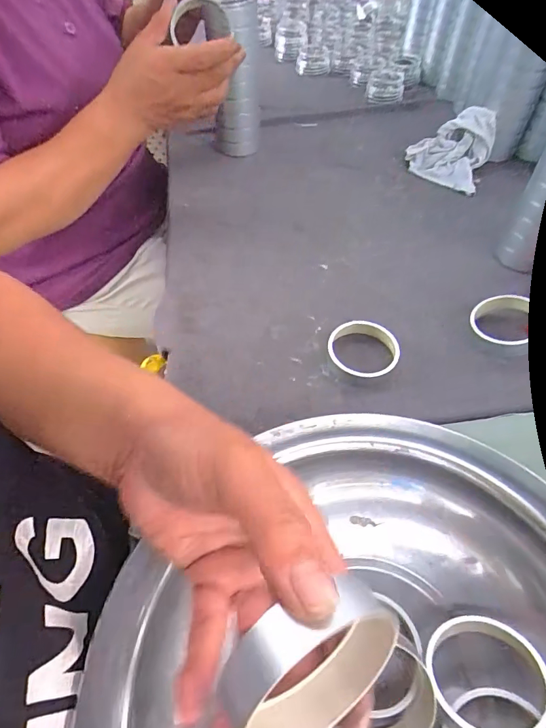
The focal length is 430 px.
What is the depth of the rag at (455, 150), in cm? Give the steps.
Edge pixels: (475, 106), (442, 186)
Actual span ≈ 11.6 cm
Span in pixels = √((475 - 442)² + (186 - 106)²) = 87 px
Distance from the camera = focal length × actual span / span in pixels = 430 × 11.6 / 87 = 57.3 cm
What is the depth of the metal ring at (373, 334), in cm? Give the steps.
Edge pixels: (327, 350), (400, 350)
Actual span ≈ 6.9 cm
Span in pixels = 400 - 327 = 73 px
Distance from the camera = focal length × actual span / span in pixels = 430 × 6.9 / 73 = 40.6 cm
